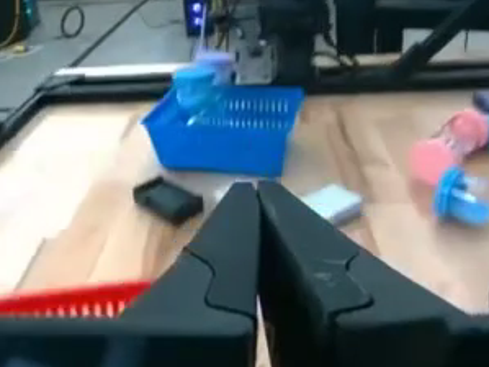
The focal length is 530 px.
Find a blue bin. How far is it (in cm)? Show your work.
Position in the image: (233, 138)
Edges: (146, 127), (289, 132)
Size in pixels = √((289 - 146)² + (132 - 127)²) = 143 px
Physical size ≈ 14.4 cm
Distance = focal length · physical size / size in pixels = 530 · 14.4 / 143 = 53.4 cm
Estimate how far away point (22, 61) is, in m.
4.109
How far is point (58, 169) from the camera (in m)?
0.576
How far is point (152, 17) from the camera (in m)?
4.948
